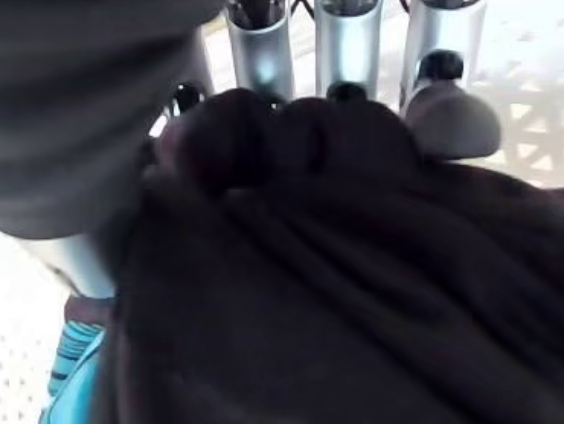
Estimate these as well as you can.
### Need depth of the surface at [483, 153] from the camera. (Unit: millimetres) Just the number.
102

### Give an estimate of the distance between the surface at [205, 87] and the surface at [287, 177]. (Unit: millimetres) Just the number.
31

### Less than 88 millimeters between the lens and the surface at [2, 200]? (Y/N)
Y

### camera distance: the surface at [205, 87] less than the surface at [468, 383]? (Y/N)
N

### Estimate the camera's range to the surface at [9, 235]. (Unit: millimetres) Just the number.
78

